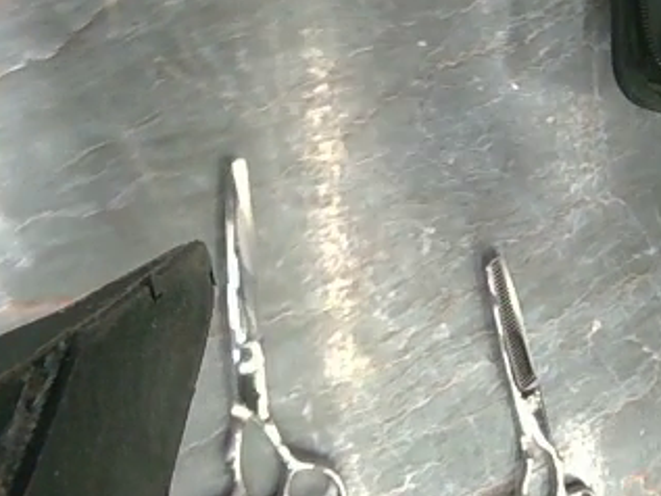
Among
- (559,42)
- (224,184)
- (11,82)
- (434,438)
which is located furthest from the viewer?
(434,438)

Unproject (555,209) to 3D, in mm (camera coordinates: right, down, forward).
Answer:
(91, -15, 323)

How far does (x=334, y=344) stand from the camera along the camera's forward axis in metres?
0.311

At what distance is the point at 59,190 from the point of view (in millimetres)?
266

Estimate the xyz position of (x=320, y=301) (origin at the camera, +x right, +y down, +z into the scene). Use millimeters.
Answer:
(-3, 19, 304)

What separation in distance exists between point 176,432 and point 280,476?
19.0 centimetres

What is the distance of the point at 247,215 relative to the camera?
0.286m

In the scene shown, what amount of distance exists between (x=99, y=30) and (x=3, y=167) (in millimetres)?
50

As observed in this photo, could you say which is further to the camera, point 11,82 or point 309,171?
point 309,171

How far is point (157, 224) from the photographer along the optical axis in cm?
27.8

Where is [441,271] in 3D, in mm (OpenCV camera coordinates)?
(43, 9, 315)

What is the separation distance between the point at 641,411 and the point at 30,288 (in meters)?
0.264

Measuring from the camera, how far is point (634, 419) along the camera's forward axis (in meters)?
0.371

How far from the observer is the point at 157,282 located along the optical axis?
12.9cm

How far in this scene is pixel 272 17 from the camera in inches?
10.51

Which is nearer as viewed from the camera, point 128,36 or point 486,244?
point 128,36

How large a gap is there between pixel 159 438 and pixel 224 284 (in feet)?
0.528

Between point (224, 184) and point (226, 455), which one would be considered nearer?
point (224, 184)

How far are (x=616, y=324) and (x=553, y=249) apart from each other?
0.053 m

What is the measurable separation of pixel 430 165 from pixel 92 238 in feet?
0.387

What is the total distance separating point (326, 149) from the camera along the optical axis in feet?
0.940

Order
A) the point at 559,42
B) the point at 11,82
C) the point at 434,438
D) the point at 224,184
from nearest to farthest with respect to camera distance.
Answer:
the point at 11,82, the point at 224,184, the point at 559,42, the point at 434,438

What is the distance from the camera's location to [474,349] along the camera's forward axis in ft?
1.086
